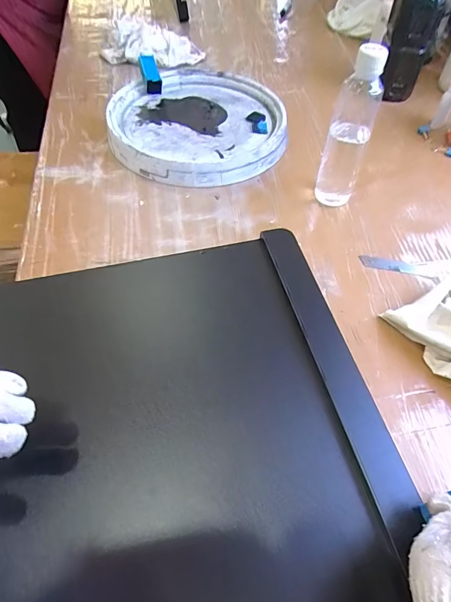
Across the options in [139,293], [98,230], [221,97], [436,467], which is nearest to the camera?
[436,467]

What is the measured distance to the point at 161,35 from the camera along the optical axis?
80.8cm

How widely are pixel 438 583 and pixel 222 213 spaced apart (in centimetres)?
48.1

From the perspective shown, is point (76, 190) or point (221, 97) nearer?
point (76, 190)

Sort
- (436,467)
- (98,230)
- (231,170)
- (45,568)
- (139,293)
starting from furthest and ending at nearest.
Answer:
(231,170) > (98,230) > (139,293) > (436,467) > (45,568)

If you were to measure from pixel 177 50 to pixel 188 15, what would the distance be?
7.64 inches

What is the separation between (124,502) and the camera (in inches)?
11.93

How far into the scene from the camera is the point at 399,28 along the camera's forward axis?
0.670 meters

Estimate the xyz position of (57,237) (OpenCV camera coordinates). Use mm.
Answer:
(-223, -80, 514)

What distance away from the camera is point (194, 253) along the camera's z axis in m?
0.480

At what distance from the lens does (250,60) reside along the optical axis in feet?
2.754

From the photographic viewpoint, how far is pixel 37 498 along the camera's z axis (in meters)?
0.301

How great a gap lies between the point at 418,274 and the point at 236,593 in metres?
0.434

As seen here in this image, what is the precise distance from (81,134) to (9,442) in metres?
0.578

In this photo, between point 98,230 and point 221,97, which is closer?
point 98,230

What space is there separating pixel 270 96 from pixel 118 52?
1.131 feet

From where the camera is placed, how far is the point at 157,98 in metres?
0.698

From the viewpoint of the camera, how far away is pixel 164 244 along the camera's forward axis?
1.663 feet

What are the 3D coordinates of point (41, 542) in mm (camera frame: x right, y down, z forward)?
(-154, 204, 287)

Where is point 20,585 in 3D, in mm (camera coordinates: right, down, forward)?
(-165, 230, 272)

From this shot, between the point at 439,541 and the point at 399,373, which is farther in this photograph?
the point at 399,373

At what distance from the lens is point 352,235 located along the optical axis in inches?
20.49

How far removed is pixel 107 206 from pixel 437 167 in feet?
1.825
